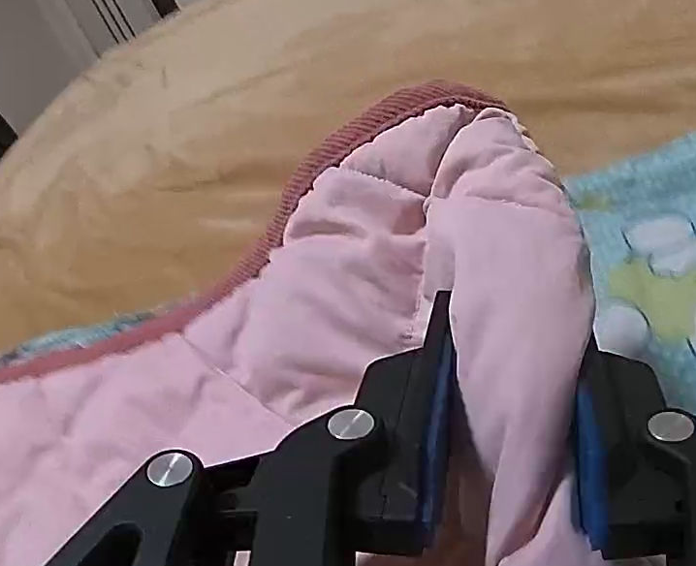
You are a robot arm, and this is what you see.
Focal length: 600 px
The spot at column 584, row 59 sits 37.8 centimetres from the camera.
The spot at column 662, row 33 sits 35.4 centimetres from the camera.
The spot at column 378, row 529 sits 7.2 centimetres from the camera.
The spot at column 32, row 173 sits 97.4 centimetres from the camera.
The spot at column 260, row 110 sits 59.8 centimetres from the camera.
